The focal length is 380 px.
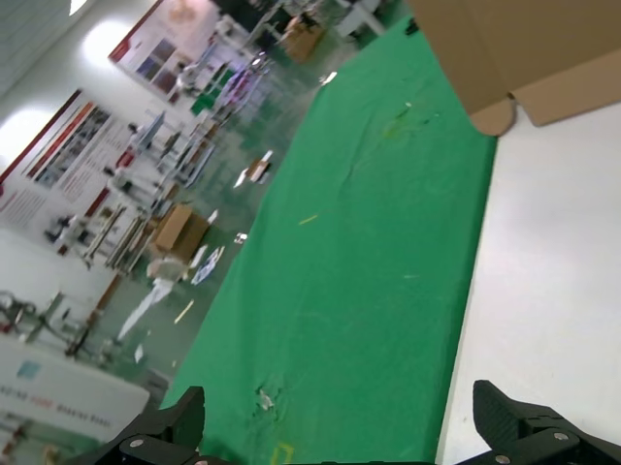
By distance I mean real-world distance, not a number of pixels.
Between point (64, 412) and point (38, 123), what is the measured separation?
5.339m

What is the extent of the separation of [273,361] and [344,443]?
0.595 ft

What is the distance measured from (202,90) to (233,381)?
6361 millimetres

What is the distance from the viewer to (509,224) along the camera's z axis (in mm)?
349

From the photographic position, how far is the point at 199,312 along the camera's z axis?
2.841 m

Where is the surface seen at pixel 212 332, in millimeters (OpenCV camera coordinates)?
(-180, 192, 712)

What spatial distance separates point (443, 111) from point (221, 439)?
1.757ft

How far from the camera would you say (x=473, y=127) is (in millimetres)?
460

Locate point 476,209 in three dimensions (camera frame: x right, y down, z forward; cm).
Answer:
(17.0, -2.1, 38.3)

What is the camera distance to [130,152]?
5.900m

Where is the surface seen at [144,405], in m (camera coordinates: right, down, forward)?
(-0.870, 0.928, 1.999)

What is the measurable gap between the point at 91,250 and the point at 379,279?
20.176 feet

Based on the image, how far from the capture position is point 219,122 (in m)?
6.331

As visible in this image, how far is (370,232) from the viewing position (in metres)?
0.503

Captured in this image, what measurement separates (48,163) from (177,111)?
2.022 meters

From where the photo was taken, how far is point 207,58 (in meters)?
6.140

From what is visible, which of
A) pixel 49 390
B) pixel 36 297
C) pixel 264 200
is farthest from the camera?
pixel 36 297

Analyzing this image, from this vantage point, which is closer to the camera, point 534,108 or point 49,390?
point 534,108

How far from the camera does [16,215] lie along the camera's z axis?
530.4 cm

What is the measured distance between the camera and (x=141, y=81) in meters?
5.901

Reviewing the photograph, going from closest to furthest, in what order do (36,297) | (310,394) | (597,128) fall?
(597,128) < (310,394) < (36,297)

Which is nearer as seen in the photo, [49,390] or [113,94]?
[49,390]

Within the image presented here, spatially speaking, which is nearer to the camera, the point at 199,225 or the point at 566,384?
the point at 566,384
